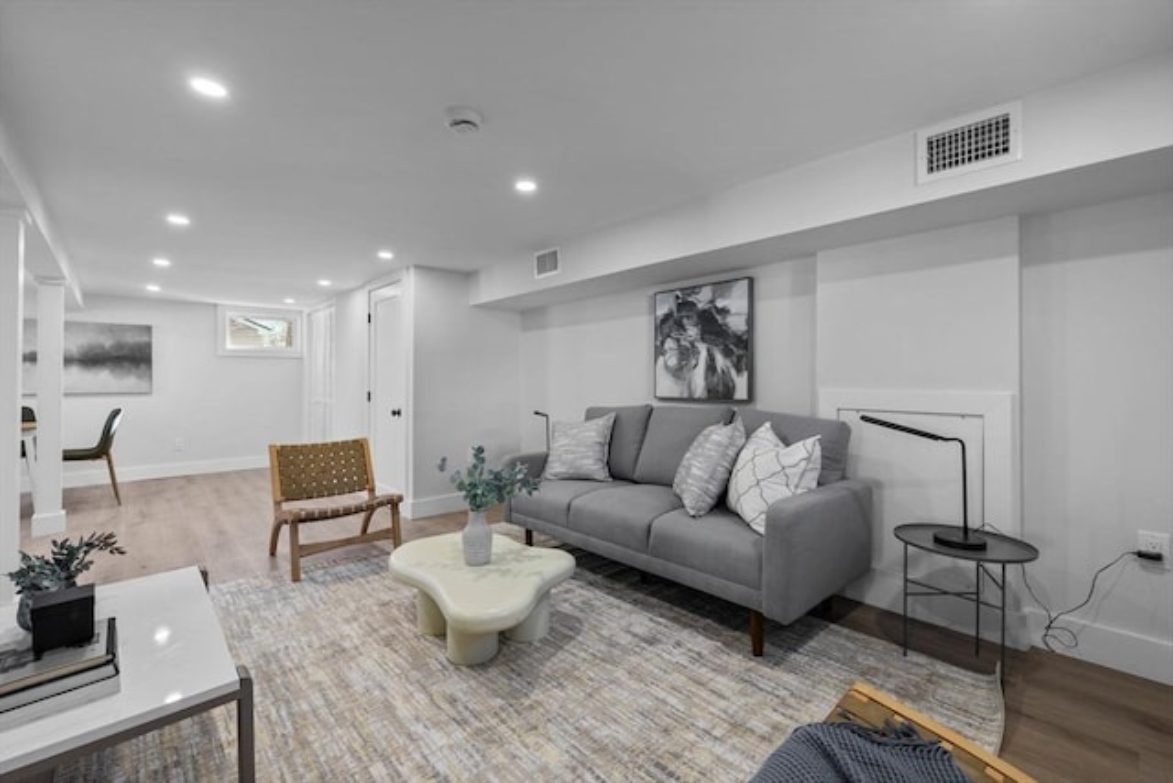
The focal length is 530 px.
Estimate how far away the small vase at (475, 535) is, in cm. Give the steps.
Edges: (477, 511), (477, 566)
True size: about 24.6 cm
Size in the image = 566 - 511 = 55 px
Distance from the camera = focal length * true size / size in the image = 530 * 24.6 / 55 = 237.1 cm
